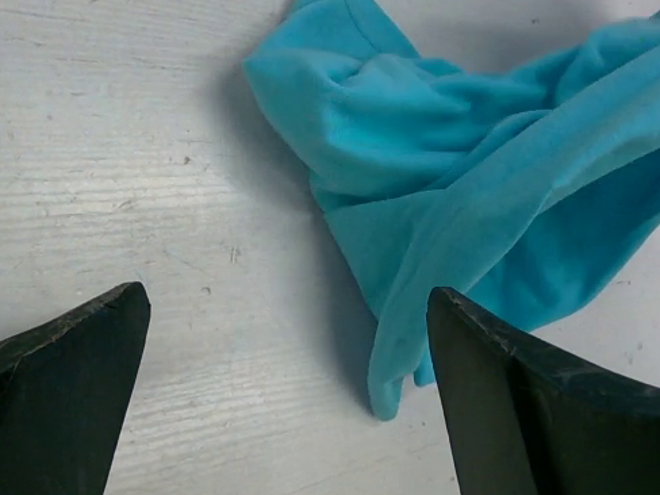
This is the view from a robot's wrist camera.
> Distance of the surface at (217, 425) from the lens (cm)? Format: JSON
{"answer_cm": 22.2}
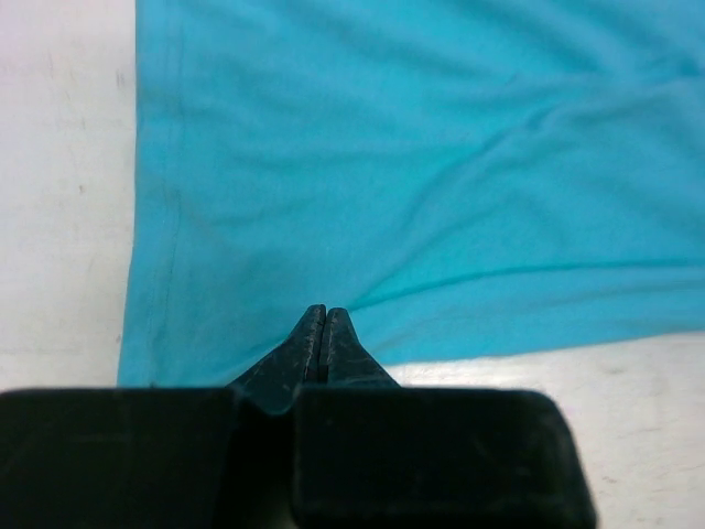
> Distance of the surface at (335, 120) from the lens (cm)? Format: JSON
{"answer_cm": 19.7}
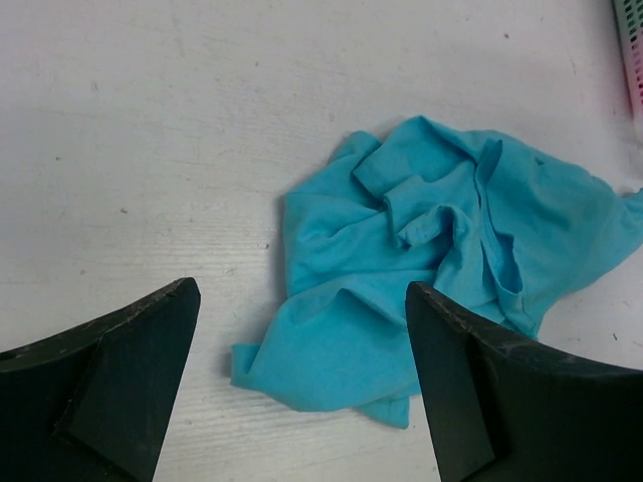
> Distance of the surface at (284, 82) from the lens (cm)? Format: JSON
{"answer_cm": 30.2}
